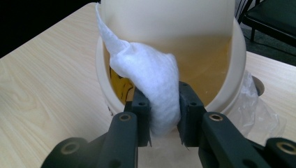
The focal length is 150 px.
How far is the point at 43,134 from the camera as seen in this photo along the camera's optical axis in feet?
0.877

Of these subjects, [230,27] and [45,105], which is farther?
[45,105]

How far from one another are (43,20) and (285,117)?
2.446 feet

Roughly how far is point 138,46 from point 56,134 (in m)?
0.254

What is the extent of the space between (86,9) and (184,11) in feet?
1.677

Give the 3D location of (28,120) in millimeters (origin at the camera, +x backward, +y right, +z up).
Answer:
(-287, -227, -70)

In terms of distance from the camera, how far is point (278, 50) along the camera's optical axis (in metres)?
1.122

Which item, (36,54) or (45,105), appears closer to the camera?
(45,105)

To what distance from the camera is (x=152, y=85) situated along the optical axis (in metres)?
0.085

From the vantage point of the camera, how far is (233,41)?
108 millimetres

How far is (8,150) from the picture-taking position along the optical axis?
0.848 ft

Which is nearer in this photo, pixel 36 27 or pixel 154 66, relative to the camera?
pixel 154 66

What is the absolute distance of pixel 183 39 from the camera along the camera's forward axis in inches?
4.44

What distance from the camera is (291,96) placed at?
0.251 metres

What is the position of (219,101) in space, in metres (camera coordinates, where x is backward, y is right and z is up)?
(-0.104, 0.050, -0.012)

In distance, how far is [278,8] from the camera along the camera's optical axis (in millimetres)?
756

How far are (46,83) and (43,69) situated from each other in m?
0.053
